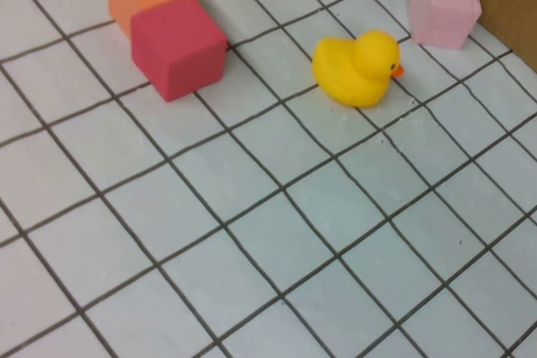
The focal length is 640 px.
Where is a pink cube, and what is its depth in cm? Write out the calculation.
Position in the image: (444, 10)
Opposite edges: (410, 3), (480, 15)
Apparent span = √((480 − 410)² + (15 − 3)²) = 71 px
Physical span ≈ 4.9 cm
Depth = focal length × physical span ÷ apparent span = 640 × 4.9 ÷ 71 = 44.2 cm
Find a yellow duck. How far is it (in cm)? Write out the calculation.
Position in the image: (354, 69)
Opposite edges: (315, 77), (399, 63)
Apparent span = √((399 − 315)² + (77 − 63)²) = 85 px
Physical span ≈ 5.1 cm
Depth = focal length × physical span ÷ apparent span = 640 × 5.1 ÷ 85 = 38.4 cm
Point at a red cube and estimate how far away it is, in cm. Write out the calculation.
Position in the image: (180, 45)
Opposite edges: (136, 64), (221, 29)
Apparent span = √((221 − 136)² + (64 − 29)²) = 92 px
Physical span ≈ 5.3 cm
Depth = focal length × physical span ÷ apparent span = 640 × 5.3 ÷ 92 = 36.9 cm
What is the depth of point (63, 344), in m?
0.283
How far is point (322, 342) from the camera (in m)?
0.316
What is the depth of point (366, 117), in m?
0.396
